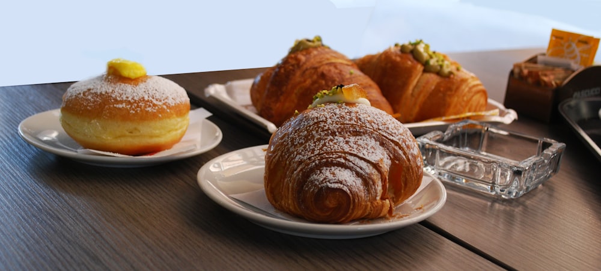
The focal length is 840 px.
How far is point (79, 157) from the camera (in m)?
0.593
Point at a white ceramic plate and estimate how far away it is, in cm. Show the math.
Pixel: (245, 107)
Endpoints: (204, 93), (514, 119)
Apparent size = √((514 − 204)² + (119 − 93)²) = 311 px
True size ≈ 29.6 cm
Depth = focal length × true size / apparent size = 840 × 29.6 / 311 = 79.9 cm
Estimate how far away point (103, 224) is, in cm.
52.3
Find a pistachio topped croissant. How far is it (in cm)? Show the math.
Pixel: (307, 80)
Endpoints: (250, 90), (368, 77)
Apparent size = √((368 − 250)² + (90 − 77)²) = 119 px
True size ≈ 11.0 cm
Depth = focal length × true size / apparent size = 840 × 11.0 / 119 = 77.6 cm
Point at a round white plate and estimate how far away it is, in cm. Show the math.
Pixel: (251, 181)
Endpoints: (199, 182), (439, 210)
Apparent size = √((439 − 199)² + (210 − 182)²) = 242 px
True size ≈ 15.6 cm
Depth = focal length × true size / apparent size = 840 × 15.6 / 242 = 54.1 cm
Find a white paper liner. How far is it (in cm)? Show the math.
Pixel: (269, 208)
Endpoints: (229, 196), (431, 179)
Apparent size = √((431 − 229)² + (196 − 179)²) = 203 px
True size ≈ 13.0 cm
Depth = focal length × true size / apparent size = 840 × 13.0 / 203 = 53.8 cm
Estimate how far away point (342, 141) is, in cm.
51.8
